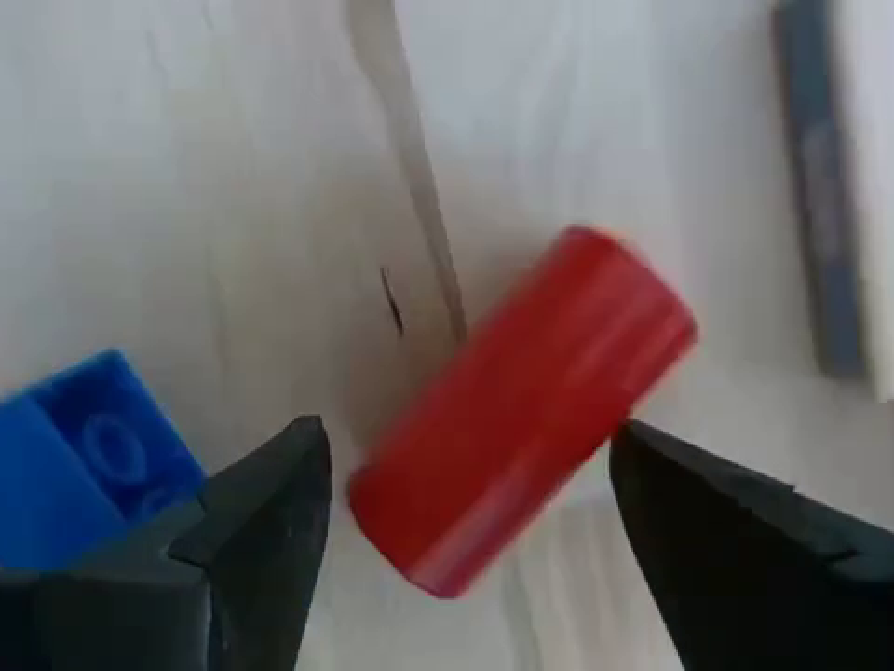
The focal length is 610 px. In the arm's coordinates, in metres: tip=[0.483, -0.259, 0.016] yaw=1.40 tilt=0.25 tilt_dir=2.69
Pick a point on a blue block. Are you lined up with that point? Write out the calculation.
Blue block: pixel (66, 457)
Going straight down, the gripper lands at: (479, 444)
Offset right in the image ≈ -0.063 m
Offset up in the image ≈ 0.003 m
Image right, in the arm's axes = (cos(yaw), sin(yaw)) = (cos(1.40), sin(1.40)) = (0.170, 0.985)
Image up, in the arm's axes = (-sin(yaw), cos(yaw)) = (-0.985, 0.170)
Move = offset right × image right + offset up × image up = -0.063 × (0.170, 0.985) + 0.003 × (-0.985, 0.170) = (-0.014, -0.062) m
Goal = tip + move = (0.483, -0.259) + (-0.014, -0.062) = (0.469, -0.321) m
Length of the move = √((-0.014)² + (-0.062)²) = 0.064 m
Lined up (within 0.02 m)? 0.064 ≥ 0.02, so no
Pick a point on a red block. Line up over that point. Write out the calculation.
Red block: pixel (522, 433)
Going straight down, the gripper lands at: (479, 444)
Offset right in the image ≈ 0.004 m
Offset up in the image ≈ 0.006 m
Image right, in the arm's axes = (cos(yaw), sin(yaw)) = (cos(1.40), sin(1.40)) = (0.170, 0.985)
Image up, in the arm's axes = (-sin(yaw), cos(yaw)) = (-0.985, 0.170)
Move = offset right × image right + offset up × image up = 0.004 × (0.170, 0.985) + 0.006 × (-0.985, 0.170) = (-0.005, 0.005) m
Goal = tip + move = (0.483, -0.259) + (-0.005, 0.005) = (0.478, -0.254) m
Length of the move = √((-0.005)² + 0.005²) = 0.007 m
Lined up before the move (within 0.02 m)? 0.007 < 0.02, so yes
